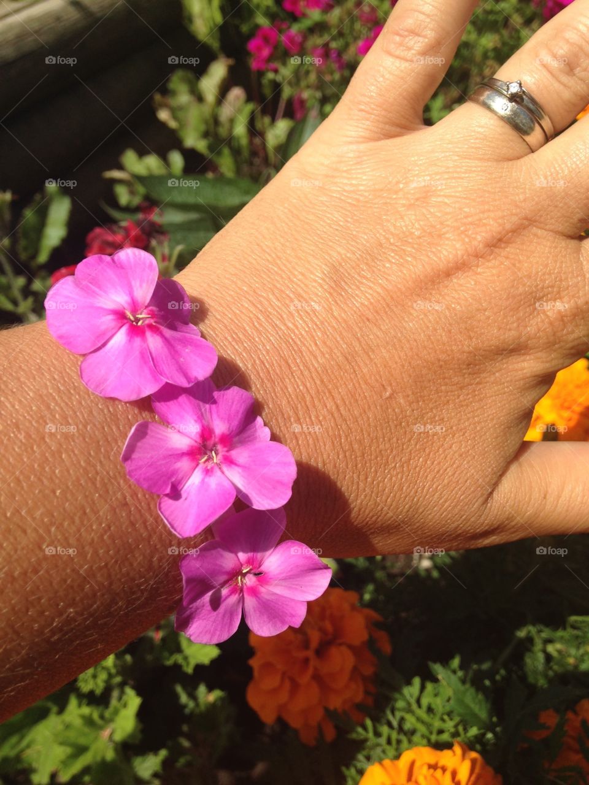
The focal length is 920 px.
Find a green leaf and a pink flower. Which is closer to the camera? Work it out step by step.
Green leaf: at (200, 191), depth ≈ 29.3 cm
Pink flower: at (207, 457), depth ≈ 16.9 cm
Comparison: 16.9 < 29.3
Answer: pink flower
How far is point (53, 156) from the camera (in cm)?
37.4
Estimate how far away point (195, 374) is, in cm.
16.9
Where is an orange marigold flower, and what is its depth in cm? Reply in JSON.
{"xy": [317, 666], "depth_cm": 23.6}
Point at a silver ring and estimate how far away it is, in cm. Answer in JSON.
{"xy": [515, 110], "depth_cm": 21.5}
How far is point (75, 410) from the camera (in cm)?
17.2
